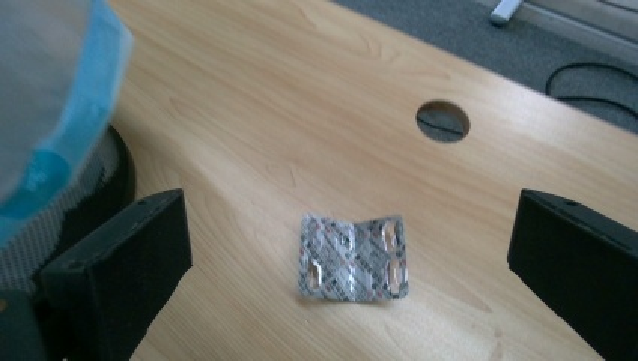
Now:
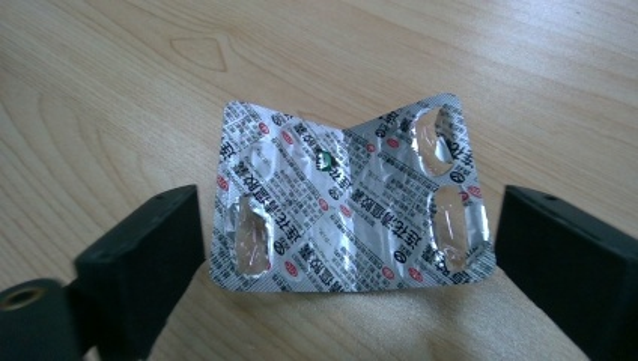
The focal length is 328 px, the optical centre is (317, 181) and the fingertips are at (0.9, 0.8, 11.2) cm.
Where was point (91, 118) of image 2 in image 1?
[230, 208]
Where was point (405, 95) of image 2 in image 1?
[385, 204]
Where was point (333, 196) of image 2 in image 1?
[346, 257]
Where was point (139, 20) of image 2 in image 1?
[250, 154]
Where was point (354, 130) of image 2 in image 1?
[358, 224]
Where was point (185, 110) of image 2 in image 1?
[276, 208]
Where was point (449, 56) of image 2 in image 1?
[411, 183]
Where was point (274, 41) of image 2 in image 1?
[319, 169]
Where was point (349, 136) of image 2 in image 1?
[356, 227]
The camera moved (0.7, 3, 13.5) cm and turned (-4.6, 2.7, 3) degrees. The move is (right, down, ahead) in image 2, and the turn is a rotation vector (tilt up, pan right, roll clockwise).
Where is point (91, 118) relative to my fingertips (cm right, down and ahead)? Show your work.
Same point in image 1: (230, 208)
Lens distortion: small
Without the rotation = (230, 208) rotated by (4.6, -2.7, -3) degrees = (214, 187)
Shift in x = 214 − 91 = 123 px
Pixels from centre = 214 − 317 = -103 px
Depth = (focal length × move right − pixels from centre × move ahead) / shift = (328 × 0.7 − (-103) × 13.5) / 123 = (229.6 − (-1390.5)) / 123 = 1620.1 / 123 = 13.2 cm
Right of the camera = (x − centre x) × depth / focal length = (91 − 317) × 13.2 / 328 = -9.1 cm
Down from the camera = (y − centre y) × depth / focal length = (118 − 181) × 13.2 / 328 = -2.5 cm
From the fingertips = (right, down, depth) − fingertips = (-9.1, -2.5, 13.2) − (0.9, 0.8, 11.2) = (-10.0, -3.3, 2.0) cm
Between the fingers? no
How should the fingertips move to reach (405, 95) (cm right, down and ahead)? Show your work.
Same point in image 1: (385, 204)
Lens distortion: small
Without the rotation = (385, 204) rotated by (4.6, -2.7, -3) degrees = (369, 174)
Shift in y = 174 − 95 = 79 px
Pixels from centre = 174 − 181 = -7 px
Depth = (focal length × move down − pixels from centre × move ahead) / shift = (328 × 3 − (-7) × 13.5) / 79 = (984 − (-94.5)) / 79 = 1078.5 / 79 = 13.7 cm
Right of the camera = (x − centre x) × depth / focal length = (405 − 317) × 13.7 / 328 = 3.7 cm
Down from the camera = (y − centre y) × depth / focal length = (95 − 181) × 13.7 / 328 = -3.6 cm
From the fingertips = (right, down, depth) − fingertips = (3.7, -3.6, 13.7) − (0.9, 0.8, 11.2) = (2.8, -4.4, 2.5) cm
Between the fingers? no
